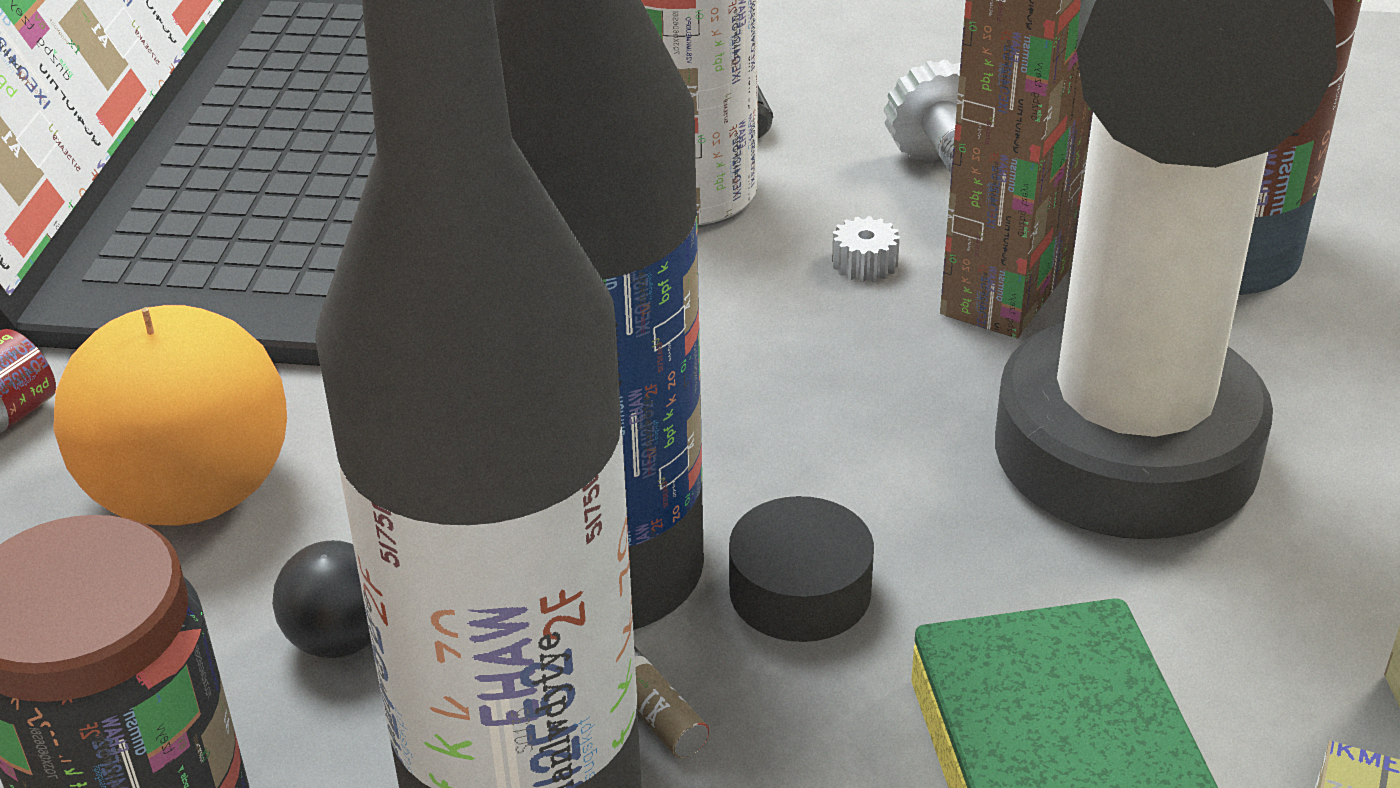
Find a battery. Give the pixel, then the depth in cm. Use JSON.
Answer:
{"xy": [667, 711], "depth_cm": 58.6}

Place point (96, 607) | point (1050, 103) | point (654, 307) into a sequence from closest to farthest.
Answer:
point (96, 607) < point (654, 307) < point (1050, 103)

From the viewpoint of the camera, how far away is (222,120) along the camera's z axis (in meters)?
0.886

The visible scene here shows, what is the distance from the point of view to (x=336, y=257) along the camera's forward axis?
0.793 metres

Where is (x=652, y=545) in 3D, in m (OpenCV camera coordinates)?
(-0.016, 0.051, 0.614)

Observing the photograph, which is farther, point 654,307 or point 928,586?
point 928,586

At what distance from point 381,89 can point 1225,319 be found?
0.343 metres

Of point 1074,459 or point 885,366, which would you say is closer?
point 1074,459

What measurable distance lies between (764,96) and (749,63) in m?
0.131

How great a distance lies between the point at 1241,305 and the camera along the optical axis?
77.6 cm

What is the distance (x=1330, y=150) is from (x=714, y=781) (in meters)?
0.481

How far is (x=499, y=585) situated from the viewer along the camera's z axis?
1.543 ft

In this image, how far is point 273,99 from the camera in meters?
0.902

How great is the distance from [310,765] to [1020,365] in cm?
29.8

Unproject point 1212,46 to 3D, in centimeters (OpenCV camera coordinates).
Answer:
(15.4, -10.4, 54.5)

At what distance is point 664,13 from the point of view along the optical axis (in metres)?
0.758

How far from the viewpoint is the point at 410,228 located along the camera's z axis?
423mm

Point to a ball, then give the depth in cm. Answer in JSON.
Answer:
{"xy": [322, 601], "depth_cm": 60.0}

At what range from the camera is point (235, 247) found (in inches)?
31.50
